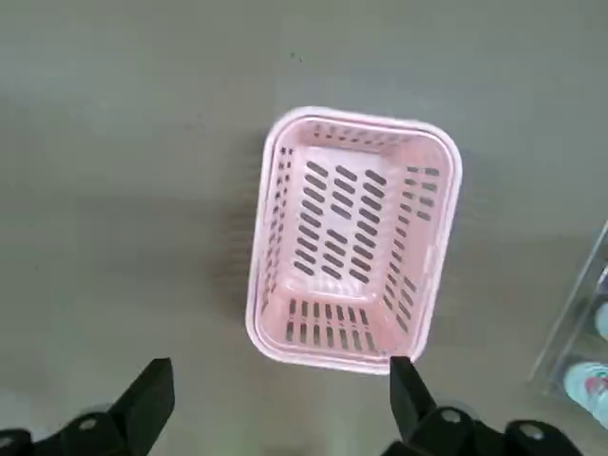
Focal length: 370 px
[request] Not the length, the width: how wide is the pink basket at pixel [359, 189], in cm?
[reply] I'd say 19.8 cm.
